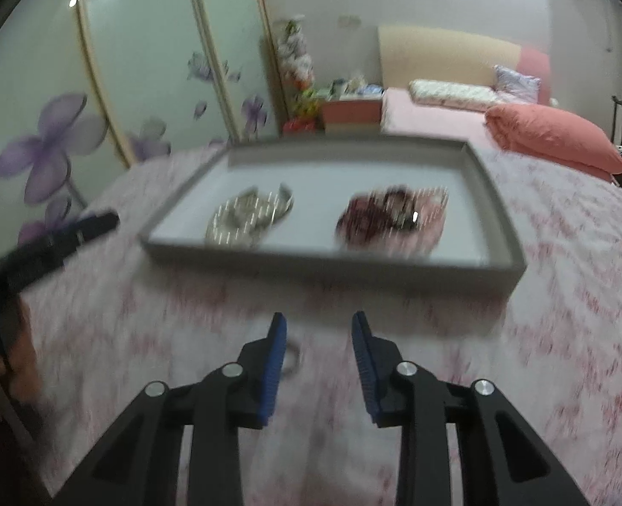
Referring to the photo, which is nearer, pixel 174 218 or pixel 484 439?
pixel 484 439

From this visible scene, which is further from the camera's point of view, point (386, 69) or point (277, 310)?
point (386, 69)

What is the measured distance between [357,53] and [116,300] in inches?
88.34

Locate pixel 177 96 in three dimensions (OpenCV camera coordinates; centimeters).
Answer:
(-67.9, -79.1, 102.9)

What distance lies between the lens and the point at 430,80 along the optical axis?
1.557 meters

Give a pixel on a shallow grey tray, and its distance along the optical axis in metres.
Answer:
[320, 268], 0.169 metres

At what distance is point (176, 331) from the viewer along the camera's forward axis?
0.579 feet

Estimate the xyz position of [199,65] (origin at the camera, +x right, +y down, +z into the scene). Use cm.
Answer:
(-63.3, -105.1, 109.4)

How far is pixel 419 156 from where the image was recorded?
0.283 metres

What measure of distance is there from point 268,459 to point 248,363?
0.248 feet

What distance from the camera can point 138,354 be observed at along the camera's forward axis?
6.46 inches

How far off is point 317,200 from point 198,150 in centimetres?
35.4

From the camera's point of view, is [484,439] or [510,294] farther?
[510,294]

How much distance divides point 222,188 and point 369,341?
0.289m

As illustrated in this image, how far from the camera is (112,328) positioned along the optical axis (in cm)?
18.6

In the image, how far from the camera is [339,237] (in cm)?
21.8

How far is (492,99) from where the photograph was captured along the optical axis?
1198 mm

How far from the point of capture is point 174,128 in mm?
1070
